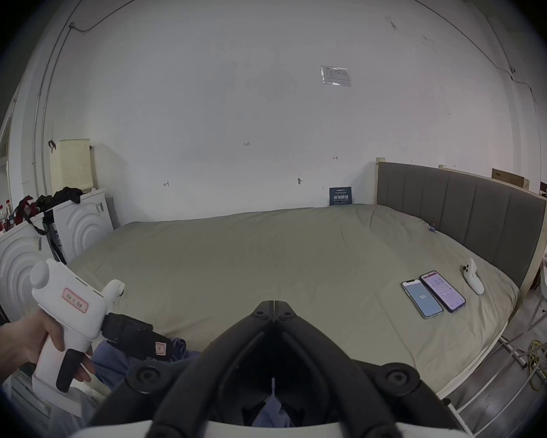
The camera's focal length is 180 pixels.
Compute the depth of pixel 404,321 in camera coordinates.
Options: 294 mm | 176 mm
294 mm
Say the depth of pixel 322,316.
Options: 237 mm | 359 mm
359 mm
What is the distance between the camera and pixel 199,186?
Options: 250 mm | 1195 mm | 547 mm | 2614 mm
1195 mm
Please compare pixel 381,343 and pixel 150,178 and say which is nearer to the camera.
Options: pixel 150,178 | pixel 381,343
pixel 381,343
camera to pixel 163,105 distance pls
Options: 4019 mm | 1999 mm | 994 mm
994 mm
How much distance separates the camera from pixel 339,212?
Options: 1050 mm | 1737 mm
1050 mm
